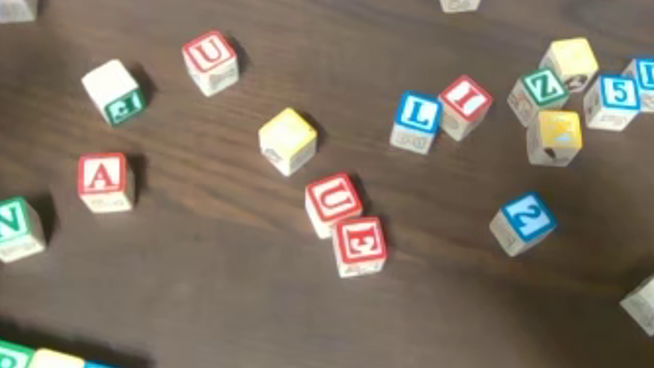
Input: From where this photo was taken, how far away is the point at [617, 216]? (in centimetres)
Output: 47.1 cm
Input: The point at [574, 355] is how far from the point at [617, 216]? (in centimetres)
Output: 11.5 cm
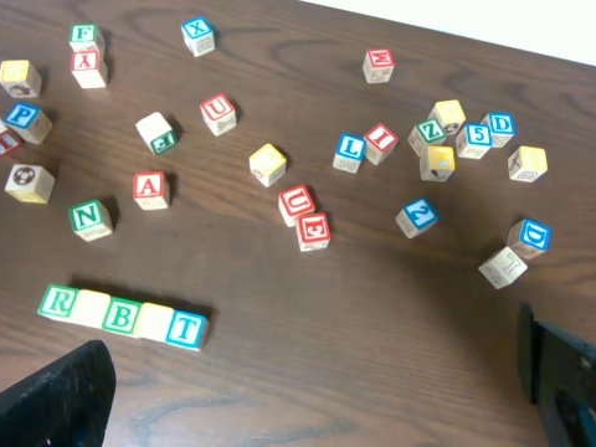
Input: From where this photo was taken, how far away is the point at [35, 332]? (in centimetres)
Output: 39.5 cm
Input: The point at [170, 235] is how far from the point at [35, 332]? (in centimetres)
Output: 15.7 cm
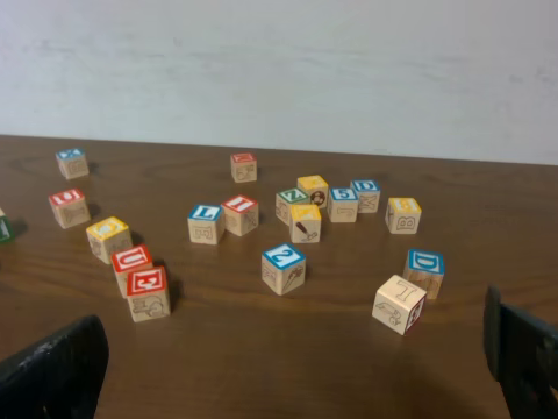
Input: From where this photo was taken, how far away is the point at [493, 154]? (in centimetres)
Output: 59.9 cm
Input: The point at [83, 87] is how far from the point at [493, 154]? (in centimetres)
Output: 66.8 cm
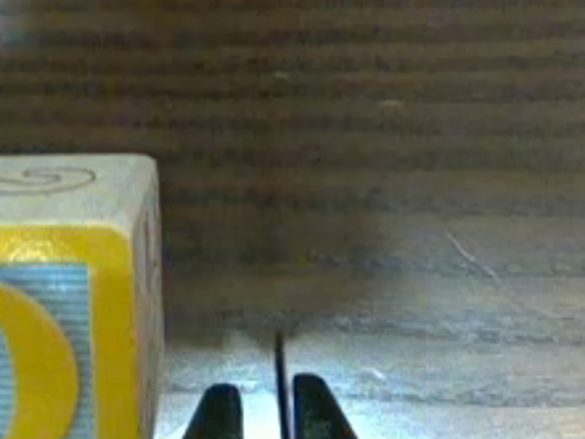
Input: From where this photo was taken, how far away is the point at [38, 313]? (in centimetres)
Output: 7.6 cm
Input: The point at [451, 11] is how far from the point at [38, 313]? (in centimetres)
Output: 5.9 cm
